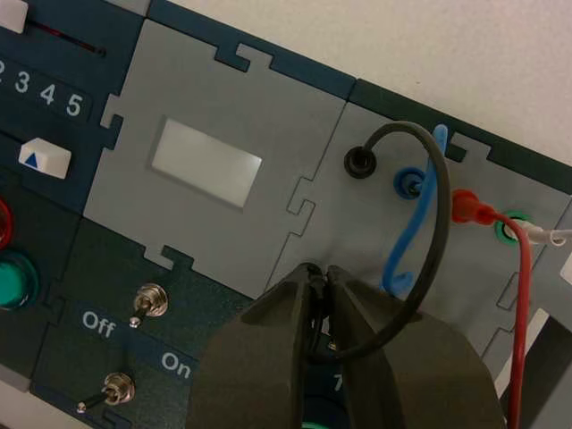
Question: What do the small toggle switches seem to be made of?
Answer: They seem to be made of shiny metal.

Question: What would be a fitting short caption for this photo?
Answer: Gripper over a panel of switches and cables

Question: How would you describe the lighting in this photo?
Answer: Dim and warm, with darker corners

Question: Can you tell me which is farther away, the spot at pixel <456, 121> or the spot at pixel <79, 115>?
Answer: the spot at pixel <79, 115>

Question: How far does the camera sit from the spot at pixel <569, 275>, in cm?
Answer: 23.1 cm

